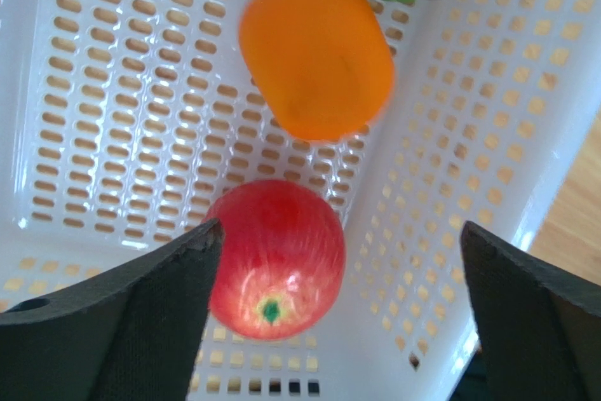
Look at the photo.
- Align with the orange: left or right? Reply in plain English.
- That's left.
- If the gripper were to line up with the red apple, would it shift left or right? Reply in plain English.
- Pretty sure it's left.
- Need the left-right offset of the white basket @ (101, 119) wrt the fingertips. I need it in cm. Reply in plain English.
- Roughly 12.6cm left for the white basket.
- Going 13cm along the direction the fingers point: short of the white basket still?
- Nope.
- depth from camera for the orange
I need it in cm. Reply in plain English.
- 17.1cm.
